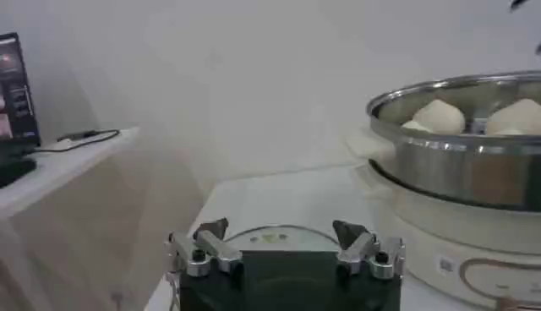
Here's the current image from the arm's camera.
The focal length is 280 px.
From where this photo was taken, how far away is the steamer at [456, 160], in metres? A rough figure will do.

Somewhere near 0.26 m.

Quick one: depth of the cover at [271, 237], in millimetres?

About 515 mm from the camera.

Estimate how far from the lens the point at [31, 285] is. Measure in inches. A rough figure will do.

The point at [31, 285] sits about 46 in away.

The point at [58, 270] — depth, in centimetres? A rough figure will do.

The depth is 110 cm.

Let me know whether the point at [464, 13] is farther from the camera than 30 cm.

yes

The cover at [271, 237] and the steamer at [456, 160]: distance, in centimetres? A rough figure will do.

Roughly 34 cm.

